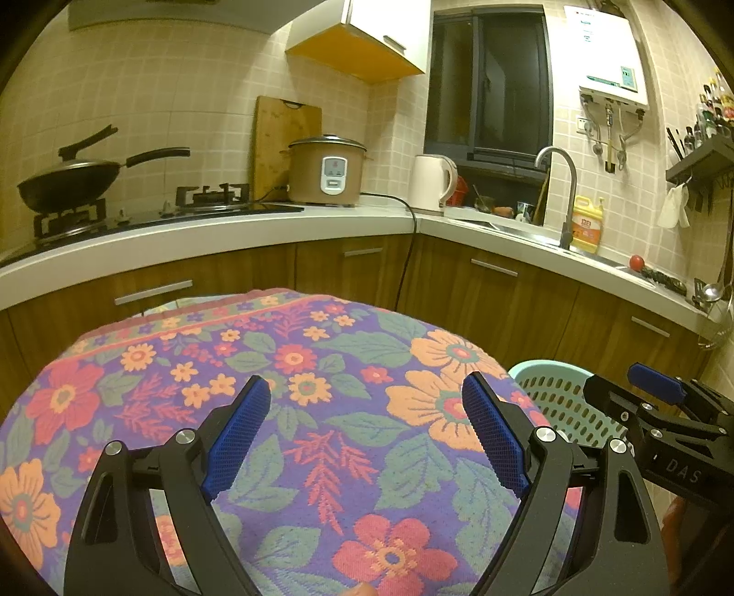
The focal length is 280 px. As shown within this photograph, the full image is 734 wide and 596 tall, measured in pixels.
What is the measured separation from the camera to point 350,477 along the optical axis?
16.4cm

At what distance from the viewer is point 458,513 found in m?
0.138

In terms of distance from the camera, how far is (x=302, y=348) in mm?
302

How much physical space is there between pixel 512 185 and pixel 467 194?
25.0 cm

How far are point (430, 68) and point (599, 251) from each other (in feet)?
4.687

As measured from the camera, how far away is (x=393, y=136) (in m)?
1.180

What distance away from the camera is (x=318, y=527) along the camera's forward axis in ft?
0.415

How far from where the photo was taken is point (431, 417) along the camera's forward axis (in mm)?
222

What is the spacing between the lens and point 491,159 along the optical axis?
1.181 meters

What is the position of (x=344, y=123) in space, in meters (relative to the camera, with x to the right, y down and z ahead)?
(-0.108, -0.870, 1.165)

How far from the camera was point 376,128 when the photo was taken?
122.1 cm

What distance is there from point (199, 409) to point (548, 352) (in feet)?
2.642

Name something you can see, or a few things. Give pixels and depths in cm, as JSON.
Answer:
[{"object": "floral cloth", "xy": [321, 390], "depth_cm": 24.4}]

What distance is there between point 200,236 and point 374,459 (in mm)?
410

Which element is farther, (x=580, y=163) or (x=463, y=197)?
(x=463, y=197)

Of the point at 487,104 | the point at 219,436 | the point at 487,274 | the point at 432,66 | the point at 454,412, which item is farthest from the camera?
the point at 432,66

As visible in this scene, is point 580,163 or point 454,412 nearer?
point 454,412

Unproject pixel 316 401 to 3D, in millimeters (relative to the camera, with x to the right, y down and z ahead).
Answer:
(-43, 85, 230)
